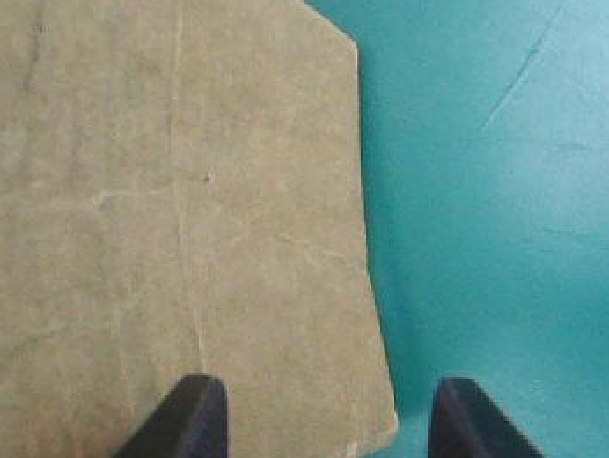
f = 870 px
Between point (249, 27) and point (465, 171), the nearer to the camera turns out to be point (249, 27).
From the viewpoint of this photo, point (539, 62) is 22 cm away.
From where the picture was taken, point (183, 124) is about 16 cm away.
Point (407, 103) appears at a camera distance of 23 cm.
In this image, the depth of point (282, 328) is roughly 18 cm.
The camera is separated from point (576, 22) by 21 cm.
